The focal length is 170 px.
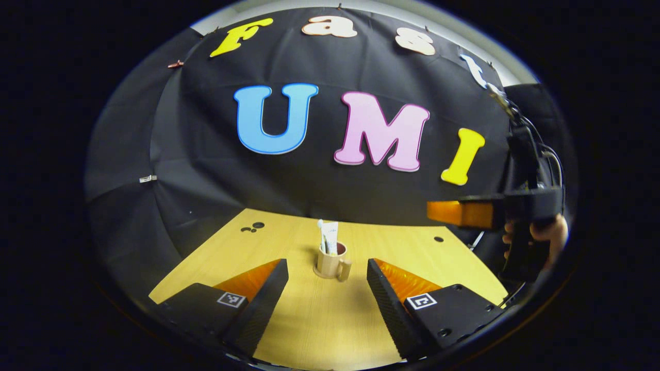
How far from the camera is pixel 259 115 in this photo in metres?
0.519

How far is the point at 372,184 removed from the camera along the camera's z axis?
65.5 cm

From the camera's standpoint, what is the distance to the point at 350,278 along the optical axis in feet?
1.367

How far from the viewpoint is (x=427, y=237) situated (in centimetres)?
63.9

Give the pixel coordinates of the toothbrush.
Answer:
(323,240)

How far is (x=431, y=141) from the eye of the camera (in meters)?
0.562

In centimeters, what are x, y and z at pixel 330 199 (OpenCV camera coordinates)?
(0.7, 4.9, 69.9)

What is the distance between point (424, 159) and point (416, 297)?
668 mm

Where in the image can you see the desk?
[319,324]

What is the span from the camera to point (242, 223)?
24.25 inches

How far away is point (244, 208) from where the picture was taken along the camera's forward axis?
738mm

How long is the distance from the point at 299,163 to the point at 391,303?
592 millimetres

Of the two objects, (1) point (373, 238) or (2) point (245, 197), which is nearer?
(1) point (373, 238)

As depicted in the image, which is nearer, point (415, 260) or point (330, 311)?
point (330, 311)

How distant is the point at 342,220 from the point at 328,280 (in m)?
0.375

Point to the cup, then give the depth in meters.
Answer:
(330, 262), 0.392 meters

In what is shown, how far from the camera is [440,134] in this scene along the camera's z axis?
54.5 centimetres

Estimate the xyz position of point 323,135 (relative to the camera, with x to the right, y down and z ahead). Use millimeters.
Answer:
(-22, -218, 563)

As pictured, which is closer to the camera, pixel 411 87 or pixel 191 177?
pixel 411 87

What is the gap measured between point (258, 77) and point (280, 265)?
2.313 ft
